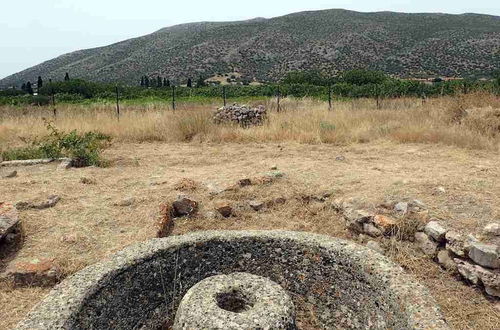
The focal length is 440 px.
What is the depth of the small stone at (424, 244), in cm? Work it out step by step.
Edge pixels: (414, 234), (436, 254)
True size ≈ 31.8 cm
Size in the image = √((436 − 414)² + (254 − 234)²) = 30 px
Distance = focal length × true size ÷ size in the image = 440 × 31.8 ÷ 30 = 466.4 cm
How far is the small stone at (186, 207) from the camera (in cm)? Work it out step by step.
Edge pixels: (172, 207), (198, 207)
True size ≈ 35.6 cm
Size in the image = 198 − 172 = 26 px
Distance = focal length × true size ÷ size in the image = 440 × 35.6 ÷ 26 = 602.5 cm
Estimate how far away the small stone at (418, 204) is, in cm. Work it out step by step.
Edge pixels: (410, 201), (425, 206)
True size ≈ 19.3 cm
Size in the image = √((425 − 410)² + (206 − 201)²) = 16 px
Distance = focal length × true size ÷ size in the image = 440 × 19.3 ÷ 16 = 530.8 cm
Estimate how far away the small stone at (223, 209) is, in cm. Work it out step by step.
Edge pixels: (215, 209), (233, 209)
True size ≈ 24.0 cm
Size in the image = 233 − 215 = 18 px
Distance = focal length × true size ÷ size in the image = 440 × 24.0 ÷ 18 = 586.7 cm
